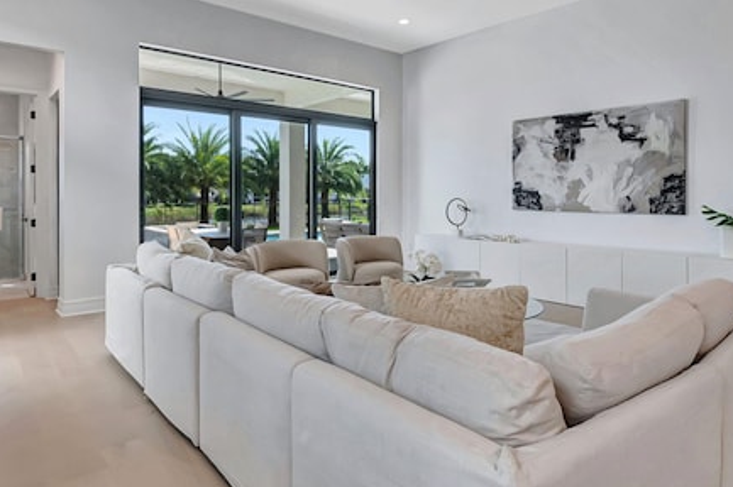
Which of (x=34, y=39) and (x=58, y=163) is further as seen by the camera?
(x=58, y=163)

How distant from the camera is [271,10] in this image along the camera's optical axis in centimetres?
550

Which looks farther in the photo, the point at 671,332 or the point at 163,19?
the point at 163,19

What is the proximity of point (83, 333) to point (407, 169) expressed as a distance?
4.54 meters

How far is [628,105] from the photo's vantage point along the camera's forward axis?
4.90m

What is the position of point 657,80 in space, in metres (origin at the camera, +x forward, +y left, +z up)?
(4.70, -2.75, 1.54)

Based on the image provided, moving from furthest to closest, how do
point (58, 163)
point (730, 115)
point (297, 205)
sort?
point (297, 205), point (58, 163), point (730, 115)

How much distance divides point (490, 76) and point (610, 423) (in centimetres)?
552

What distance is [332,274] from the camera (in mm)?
6795

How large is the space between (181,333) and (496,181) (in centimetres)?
459

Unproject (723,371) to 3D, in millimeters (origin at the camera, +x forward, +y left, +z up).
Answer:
(1653, -1129, -399)

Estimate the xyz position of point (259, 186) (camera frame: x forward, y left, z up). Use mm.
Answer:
(6190, 1280, 695)

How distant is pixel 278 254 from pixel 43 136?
3.10 metres

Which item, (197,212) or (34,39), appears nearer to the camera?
(34,39)

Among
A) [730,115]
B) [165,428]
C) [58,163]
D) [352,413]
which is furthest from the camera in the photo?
[58,163]

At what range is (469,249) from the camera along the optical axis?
5.93 meters

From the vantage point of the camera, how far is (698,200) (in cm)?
455

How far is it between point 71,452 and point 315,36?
522 centimetres

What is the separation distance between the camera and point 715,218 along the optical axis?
435cm

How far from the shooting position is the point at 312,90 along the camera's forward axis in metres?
6.49

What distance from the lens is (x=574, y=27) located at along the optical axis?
5236 millimetres

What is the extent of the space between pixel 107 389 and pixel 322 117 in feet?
14.5

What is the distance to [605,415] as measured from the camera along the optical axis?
1.28 m
